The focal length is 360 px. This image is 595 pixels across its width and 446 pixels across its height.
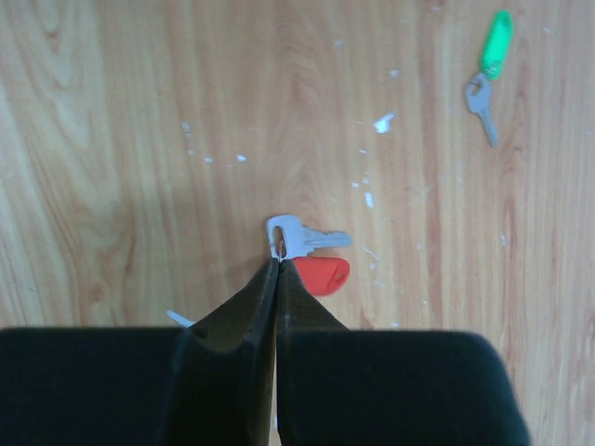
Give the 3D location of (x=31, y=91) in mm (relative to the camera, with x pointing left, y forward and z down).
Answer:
(83, 112, -41)

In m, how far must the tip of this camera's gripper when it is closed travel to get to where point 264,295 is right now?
0.05

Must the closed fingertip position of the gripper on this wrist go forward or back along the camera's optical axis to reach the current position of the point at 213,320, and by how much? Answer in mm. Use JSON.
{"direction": "back", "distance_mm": 65}

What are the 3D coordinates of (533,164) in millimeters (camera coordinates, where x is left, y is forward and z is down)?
(-195, 293, -46)

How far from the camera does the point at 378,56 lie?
0.19m

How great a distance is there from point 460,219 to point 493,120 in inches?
2.96

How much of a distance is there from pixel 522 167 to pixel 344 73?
19.0 cm

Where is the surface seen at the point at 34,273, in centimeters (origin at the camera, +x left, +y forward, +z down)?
(8.7, 11.9, 1.8)

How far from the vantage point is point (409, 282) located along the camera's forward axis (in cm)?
22.6

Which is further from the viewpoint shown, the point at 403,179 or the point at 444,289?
the point at 444,289

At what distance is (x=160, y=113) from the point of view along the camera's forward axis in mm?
134

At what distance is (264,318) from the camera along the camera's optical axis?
86mm

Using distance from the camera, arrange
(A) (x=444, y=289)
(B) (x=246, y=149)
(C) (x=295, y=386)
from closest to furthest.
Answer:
(C) (x=295, y=386) < (B) (x=246, y=149) < (A) (x=444, y=289)

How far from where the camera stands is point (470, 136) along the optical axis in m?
0.24

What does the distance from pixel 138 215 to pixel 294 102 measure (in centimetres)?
8.3

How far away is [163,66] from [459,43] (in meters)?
0.18

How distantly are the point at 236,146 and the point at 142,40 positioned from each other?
0.05 meters

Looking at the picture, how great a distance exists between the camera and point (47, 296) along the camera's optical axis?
122 millimetres

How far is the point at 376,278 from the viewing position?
8.24 inches

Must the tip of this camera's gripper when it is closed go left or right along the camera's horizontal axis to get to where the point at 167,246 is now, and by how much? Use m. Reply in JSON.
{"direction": "left", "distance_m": 0.043}

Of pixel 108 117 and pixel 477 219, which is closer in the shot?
pixel 108 117

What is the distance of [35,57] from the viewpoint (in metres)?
0.11

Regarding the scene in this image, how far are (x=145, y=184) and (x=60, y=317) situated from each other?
55 mm

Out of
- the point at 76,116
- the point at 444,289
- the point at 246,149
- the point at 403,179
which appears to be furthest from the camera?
the point at 444,289

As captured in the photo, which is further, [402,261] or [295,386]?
[402,261]

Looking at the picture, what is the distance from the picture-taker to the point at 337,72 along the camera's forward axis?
0.575 ft

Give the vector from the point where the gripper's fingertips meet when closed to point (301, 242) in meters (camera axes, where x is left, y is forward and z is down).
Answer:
(-0.010, 0.026, -0.009)
